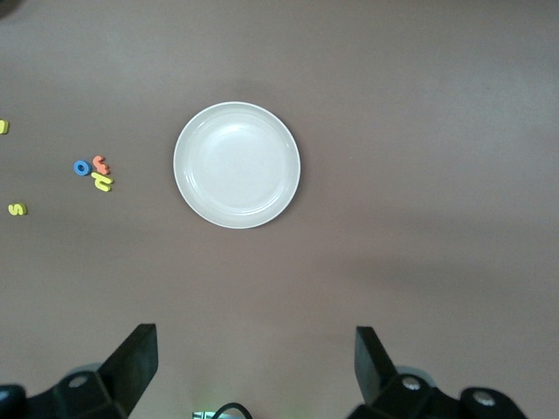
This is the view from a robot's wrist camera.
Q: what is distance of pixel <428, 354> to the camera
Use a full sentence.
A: The distance between the lens and pixel <428, 354> is 614 mm.
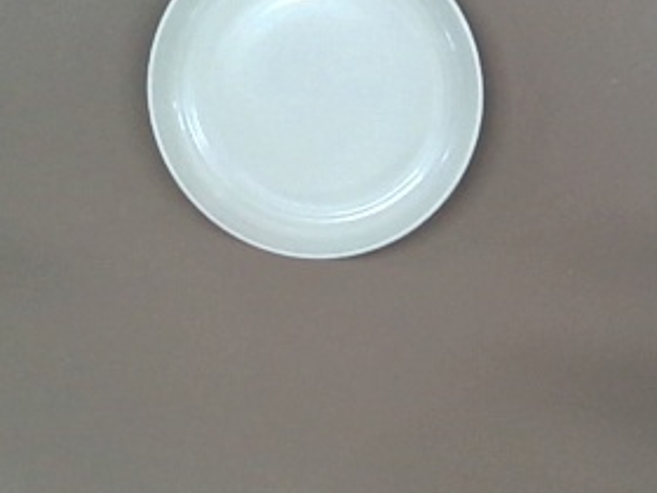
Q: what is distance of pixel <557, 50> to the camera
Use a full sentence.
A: The distance between the lens and pixel <557, 50> is 535 mm.
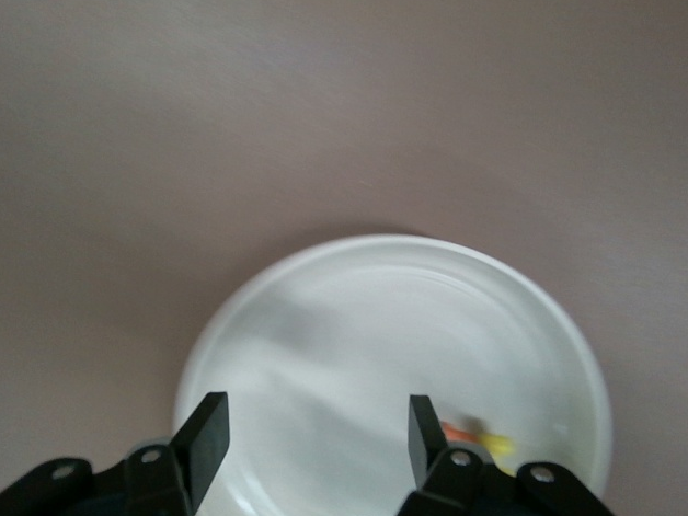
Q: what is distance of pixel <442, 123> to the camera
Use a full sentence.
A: The distance between the lens and pixel <442, 123> is 202 mm.
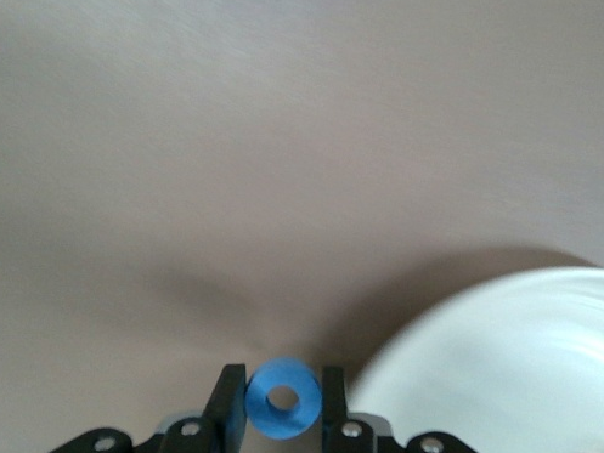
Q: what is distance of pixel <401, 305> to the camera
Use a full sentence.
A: The distance between the lens and pixel <401, 305> is 207 mm.
